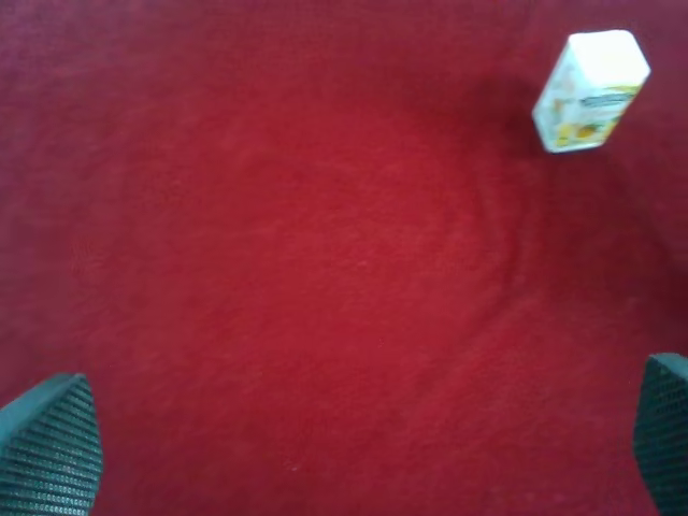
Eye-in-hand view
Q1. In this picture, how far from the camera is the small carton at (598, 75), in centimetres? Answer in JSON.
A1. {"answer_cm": 42.4}

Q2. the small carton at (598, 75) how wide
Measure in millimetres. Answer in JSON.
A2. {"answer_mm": 55}

